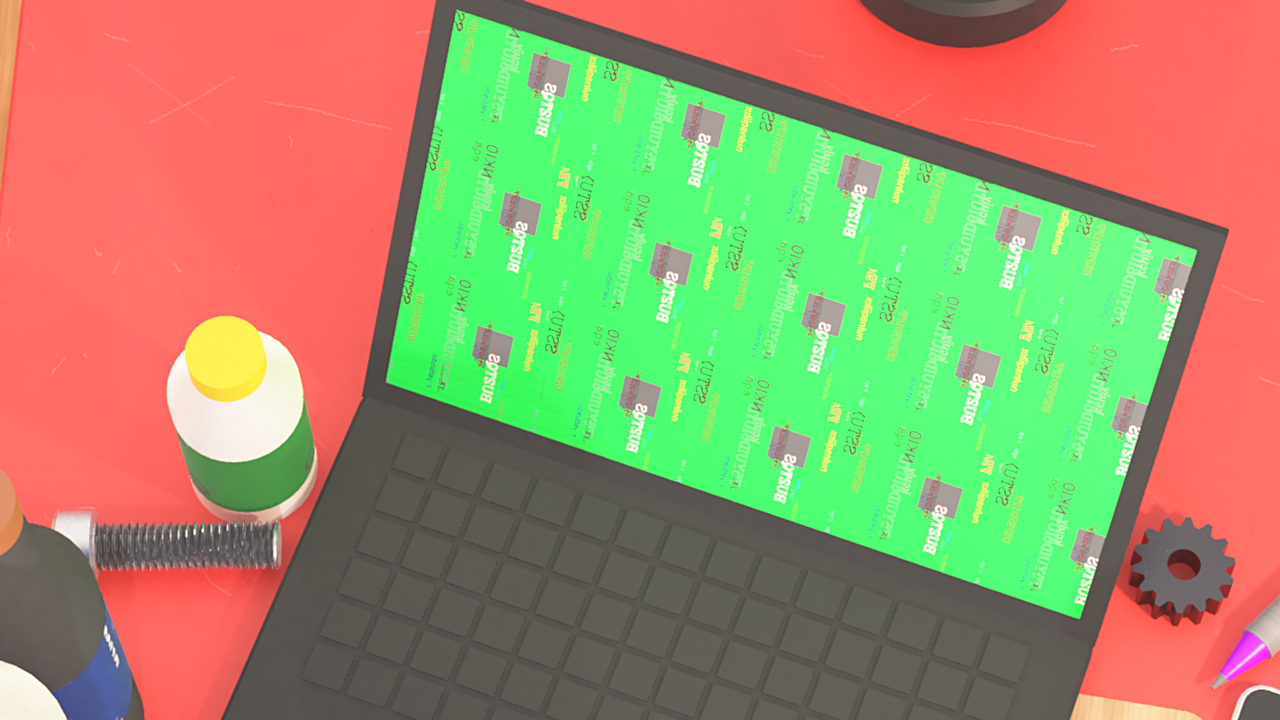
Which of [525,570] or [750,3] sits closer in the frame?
[525,570]

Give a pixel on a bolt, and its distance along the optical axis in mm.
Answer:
[170, 543], 1542 mm

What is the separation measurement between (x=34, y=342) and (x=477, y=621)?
225 mm

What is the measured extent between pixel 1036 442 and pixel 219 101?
39.0cm

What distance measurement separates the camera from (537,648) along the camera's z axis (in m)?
1.532

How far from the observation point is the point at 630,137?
4.869ft

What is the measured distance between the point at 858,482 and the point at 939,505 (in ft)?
0.108

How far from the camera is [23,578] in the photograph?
1363mm

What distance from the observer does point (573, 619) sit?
153.7 cm

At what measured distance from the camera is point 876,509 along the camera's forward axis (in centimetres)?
153.1

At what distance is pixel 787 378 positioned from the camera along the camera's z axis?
151.5 centimetres

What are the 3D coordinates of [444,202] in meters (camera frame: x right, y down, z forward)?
(-0.076, -0.061, 1.523)

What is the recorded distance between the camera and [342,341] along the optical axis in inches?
63.13

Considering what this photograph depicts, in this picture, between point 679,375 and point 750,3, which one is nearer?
point 679,375

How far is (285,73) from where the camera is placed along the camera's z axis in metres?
1.655

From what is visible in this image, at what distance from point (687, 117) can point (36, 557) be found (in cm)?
29.9

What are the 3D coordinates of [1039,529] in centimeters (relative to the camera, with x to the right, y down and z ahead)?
(15.5, 6.6, 151.3)
